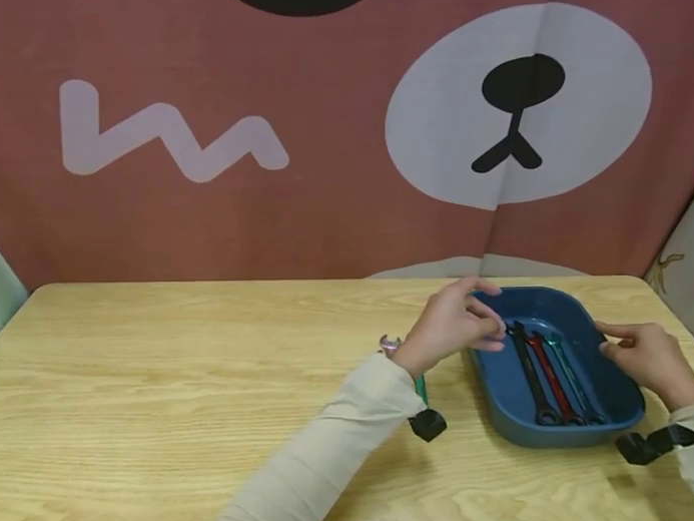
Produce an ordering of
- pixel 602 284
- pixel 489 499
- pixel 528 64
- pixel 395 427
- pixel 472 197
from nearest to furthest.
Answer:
pixel 395 427 → pixel 489 499 → pixel 528 64 → pixel 472 197 → pixel 602 284

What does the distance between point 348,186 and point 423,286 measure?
0.222 m

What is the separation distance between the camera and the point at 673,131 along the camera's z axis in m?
0.604

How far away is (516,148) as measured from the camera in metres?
0.629

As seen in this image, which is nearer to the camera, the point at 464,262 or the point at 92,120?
the point at 92,120

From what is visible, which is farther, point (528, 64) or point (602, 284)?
point (602, 284)

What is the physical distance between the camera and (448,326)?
0.461 metres

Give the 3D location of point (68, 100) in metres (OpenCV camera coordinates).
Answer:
(-0.336, -0.214, 0.584)

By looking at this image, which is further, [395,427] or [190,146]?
[190,146]

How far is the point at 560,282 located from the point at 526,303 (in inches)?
5.91

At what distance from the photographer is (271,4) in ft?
1.671

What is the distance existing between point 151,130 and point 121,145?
4.9cm

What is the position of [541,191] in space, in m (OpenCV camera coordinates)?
(0.279, -0.110, 0.679)

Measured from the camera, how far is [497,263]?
76.9cm

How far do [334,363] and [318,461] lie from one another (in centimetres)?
24.8

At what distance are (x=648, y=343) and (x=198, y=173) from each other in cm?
58.0

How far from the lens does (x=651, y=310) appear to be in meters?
0.701

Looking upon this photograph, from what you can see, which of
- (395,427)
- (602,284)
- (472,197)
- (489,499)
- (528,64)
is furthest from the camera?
(602,284)

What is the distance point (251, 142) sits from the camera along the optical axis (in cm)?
60.9

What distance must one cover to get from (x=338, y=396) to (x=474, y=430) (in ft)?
0.697

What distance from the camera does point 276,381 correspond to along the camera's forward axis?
23.98 inches

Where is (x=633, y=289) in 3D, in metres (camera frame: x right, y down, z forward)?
(0.455, 0.052, 0.746)

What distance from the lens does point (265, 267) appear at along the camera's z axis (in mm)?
751
